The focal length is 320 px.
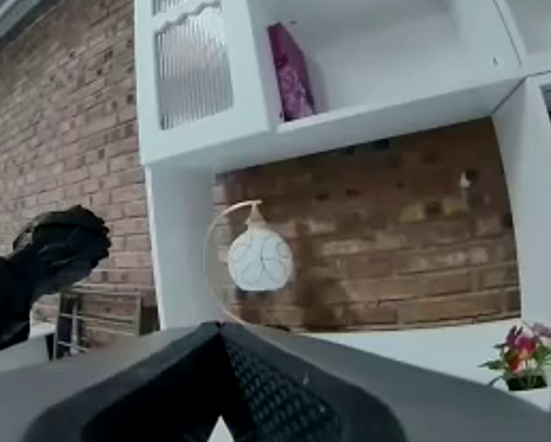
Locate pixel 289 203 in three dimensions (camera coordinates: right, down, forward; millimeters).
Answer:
(39, -46, 886)

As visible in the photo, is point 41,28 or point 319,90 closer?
point 319,90

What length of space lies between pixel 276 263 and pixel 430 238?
391 mm

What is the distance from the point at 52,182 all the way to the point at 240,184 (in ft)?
3.256

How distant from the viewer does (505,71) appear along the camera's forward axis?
1.381ft

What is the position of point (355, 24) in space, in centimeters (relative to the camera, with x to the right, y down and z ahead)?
(21.5, -48.0, 71.7)

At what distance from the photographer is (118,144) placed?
1.110 m

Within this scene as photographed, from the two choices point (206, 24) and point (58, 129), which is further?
point (58, 129)

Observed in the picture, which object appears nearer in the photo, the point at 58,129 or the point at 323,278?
the point at 323,278

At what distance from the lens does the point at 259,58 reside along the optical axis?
1.792 ft

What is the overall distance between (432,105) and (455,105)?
61mm

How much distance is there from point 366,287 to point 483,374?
34.5cm

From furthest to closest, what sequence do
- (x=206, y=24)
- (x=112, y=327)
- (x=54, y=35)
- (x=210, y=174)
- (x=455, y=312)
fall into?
(x=54, y=35) > (x=112, y=327) > (x=210, y=174) > (x=455, y=312) > (x=206, y=24)

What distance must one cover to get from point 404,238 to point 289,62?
1.623 feet

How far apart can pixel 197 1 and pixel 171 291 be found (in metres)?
0.642

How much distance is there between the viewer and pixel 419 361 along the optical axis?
2.095 ft

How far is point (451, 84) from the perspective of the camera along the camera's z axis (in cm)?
44.8

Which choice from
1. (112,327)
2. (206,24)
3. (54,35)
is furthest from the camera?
(54,35)

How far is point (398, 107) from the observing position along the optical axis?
0.500m

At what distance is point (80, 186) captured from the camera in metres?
1.199

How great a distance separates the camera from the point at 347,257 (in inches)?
33.08

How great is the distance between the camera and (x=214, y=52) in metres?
0.578

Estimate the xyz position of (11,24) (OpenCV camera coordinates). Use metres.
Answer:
(-1.769, -1.303, 1.489)
